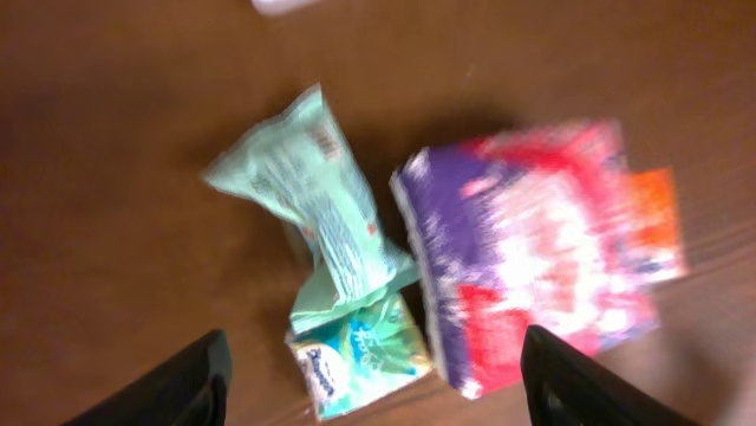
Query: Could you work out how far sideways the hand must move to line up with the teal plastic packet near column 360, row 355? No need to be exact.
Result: The horizontal offset in the image from the tool tip to the teal plastic packet near column 360, row 355 is 9 mm to the left.
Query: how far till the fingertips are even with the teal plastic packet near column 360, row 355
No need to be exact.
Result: For the fingertips to be even with the teal plastic packet near column 360, row 355, the arm must advance 75 mm.
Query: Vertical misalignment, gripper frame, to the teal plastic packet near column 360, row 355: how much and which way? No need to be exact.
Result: The end-effector-frame vertical offset from the gripper line to the teal plastic packet near column 360, row 355 comes out to 80 mm down.
